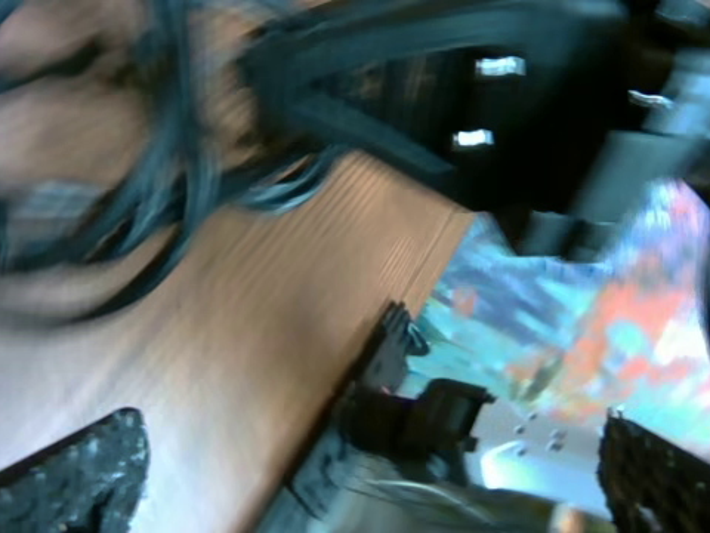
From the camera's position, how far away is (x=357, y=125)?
131mm

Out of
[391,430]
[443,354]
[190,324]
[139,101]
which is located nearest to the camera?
[139,101]

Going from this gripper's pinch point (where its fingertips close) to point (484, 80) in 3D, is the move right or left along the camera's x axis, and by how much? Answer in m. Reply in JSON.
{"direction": "right", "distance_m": 0.029}

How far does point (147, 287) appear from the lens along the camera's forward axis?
355 mm

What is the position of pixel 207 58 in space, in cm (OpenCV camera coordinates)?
(-11.6, -16.5, 38.7)

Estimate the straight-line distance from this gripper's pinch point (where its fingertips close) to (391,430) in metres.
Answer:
0.367

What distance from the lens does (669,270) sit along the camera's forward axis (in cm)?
86.9

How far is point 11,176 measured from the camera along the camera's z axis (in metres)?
0.289

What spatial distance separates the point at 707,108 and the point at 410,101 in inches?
2.76

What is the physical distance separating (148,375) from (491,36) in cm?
33.4

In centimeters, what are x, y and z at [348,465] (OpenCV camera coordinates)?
(-0.6, 20.2, 48.9)

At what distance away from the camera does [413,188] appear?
2.078 ft

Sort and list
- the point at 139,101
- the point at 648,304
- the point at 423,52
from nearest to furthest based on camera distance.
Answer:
the point at 423,52
the point at 139,101
the point at 648,304

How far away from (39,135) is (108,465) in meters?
0.286

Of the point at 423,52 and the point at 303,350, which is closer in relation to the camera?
the point at 423,52

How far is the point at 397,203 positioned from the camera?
60.3cm

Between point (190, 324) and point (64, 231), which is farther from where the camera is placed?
point (190, 324)

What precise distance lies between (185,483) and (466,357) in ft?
3.345

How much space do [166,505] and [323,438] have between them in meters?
0.150

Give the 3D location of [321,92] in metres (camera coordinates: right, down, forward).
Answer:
(-0.008, -0.045, 0.126)

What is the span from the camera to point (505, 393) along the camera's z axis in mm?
1299

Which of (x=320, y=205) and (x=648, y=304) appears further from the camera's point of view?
(x=648, y=304)

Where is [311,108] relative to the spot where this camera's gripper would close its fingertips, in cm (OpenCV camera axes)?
(-1.5, -7.5, 3.2)

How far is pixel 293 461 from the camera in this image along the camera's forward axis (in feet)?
1.557

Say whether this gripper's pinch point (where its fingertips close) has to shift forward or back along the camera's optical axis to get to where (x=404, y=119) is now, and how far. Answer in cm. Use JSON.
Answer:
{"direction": "forward", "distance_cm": 3.7}

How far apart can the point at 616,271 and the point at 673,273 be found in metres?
0.099

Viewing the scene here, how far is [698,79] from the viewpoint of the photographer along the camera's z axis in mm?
100
